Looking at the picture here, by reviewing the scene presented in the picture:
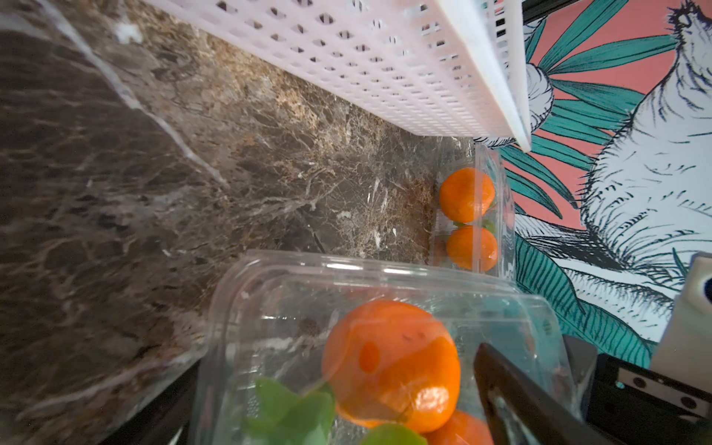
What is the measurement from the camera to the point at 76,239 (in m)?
0.080

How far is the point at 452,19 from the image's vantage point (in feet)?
0.218

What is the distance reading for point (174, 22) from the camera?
0.104 metres

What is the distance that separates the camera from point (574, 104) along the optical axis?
1.526 ft

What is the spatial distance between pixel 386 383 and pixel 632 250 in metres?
0.592

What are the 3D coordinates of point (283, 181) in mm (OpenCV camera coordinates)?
(-38, -18, 142)

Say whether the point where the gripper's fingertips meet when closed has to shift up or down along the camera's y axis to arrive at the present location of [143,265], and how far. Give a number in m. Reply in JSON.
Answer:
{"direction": "up", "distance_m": 0.033}

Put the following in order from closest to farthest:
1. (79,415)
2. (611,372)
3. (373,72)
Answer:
1. (79,415)
2. (373,72)
3. (611,372)

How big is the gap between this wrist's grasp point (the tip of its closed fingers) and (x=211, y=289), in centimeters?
6.6

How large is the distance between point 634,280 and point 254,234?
64.1cm

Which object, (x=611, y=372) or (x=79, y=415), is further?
(x=611, y=372)

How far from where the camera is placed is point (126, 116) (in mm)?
91

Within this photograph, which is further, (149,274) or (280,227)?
(280,227)

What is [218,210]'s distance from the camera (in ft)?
0.374

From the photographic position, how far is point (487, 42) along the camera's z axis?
0.079m

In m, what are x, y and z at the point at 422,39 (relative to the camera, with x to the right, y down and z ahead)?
(0.026, -0.058, 0.088)

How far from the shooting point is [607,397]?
6.54 inches

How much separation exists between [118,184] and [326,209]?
10.4 cm

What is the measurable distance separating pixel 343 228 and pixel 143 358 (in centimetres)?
12.1

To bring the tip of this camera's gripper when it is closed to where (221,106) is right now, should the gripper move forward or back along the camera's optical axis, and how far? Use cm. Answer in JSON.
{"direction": "forward", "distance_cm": 2.3}

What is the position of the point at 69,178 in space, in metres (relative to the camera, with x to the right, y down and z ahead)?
(-0.089, -0.011, 0.079)

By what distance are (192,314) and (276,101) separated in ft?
0.359

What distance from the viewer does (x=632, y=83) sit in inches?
16.51

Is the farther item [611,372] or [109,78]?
[611,372]

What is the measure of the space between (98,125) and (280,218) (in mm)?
78

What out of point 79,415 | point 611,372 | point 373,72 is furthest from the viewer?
point 611,372

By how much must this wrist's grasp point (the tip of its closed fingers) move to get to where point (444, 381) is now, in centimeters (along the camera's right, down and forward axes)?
(3.8, 1.2, 0.4)
